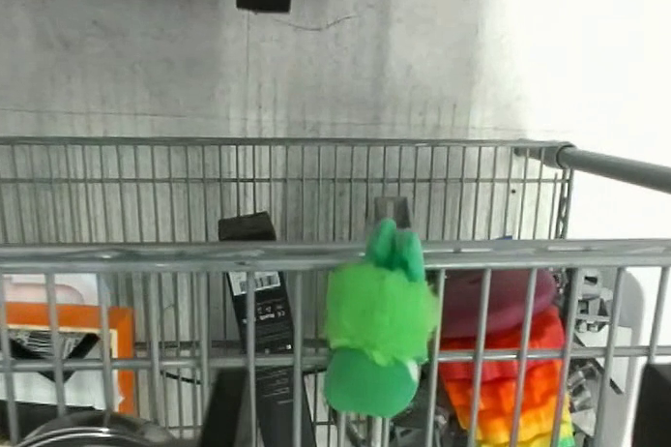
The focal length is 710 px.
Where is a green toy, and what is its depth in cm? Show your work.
Pixel: (377, 309)
Opposite edges: (375, 417), (388, 217)
Apparent size = sqrt((388 - 375)^2 + (417 - 217)^2) = 200 px
True size ≈ 9.2 cm
Depth = focal length * true size / apparent size = 710 * 9.2 / 200 = 32.7 cm
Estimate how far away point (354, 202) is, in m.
1.014
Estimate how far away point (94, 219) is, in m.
0.984
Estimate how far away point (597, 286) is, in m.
0.778
